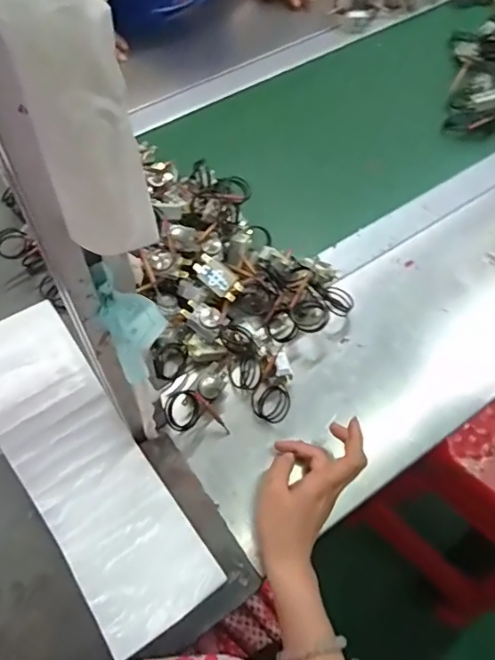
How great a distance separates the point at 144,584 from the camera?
16.79 inches

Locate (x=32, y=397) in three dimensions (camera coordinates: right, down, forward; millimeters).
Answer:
(-206, 64, 465)

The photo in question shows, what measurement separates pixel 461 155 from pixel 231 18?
1.790 ft

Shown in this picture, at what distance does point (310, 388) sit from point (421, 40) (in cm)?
69.9

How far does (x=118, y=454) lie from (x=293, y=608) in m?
0.21

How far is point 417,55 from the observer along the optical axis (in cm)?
86.5

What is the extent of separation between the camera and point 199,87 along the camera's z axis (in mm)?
805

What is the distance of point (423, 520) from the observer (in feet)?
4.04

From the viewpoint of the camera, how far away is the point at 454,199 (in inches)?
28.37

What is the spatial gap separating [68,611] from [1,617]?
0.06 meters

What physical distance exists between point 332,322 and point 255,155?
1.169 feet

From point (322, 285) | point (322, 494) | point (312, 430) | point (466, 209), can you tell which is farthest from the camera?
point (466, 209)

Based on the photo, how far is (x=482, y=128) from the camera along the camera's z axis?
78.5cm

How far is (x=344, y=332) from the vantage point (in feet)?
1.97

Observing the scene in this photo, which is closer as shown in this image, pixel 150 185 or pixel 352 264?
pixel 150 185

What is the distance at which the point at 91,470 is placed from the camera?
47.8 cm

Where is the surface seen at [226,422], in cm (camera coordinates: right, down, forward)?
(-2.3, 10.1, 53.9)

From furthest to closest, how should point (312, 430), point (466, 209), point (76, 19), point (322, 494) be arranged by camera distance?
point (466, 209) → point (312, 430) → point (322, 494) → point (76, 19)

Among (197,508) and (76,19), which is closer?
(76,19)

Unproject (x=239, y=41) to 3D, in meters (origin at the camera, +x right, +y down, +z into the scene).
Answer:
(-0.017, -0.571, 0.976)

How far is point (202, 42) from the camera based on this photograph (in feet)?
3.12

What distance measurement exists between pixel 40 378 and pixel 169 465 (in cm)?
15.4

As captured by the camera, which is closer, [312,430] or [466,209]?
[312,430]
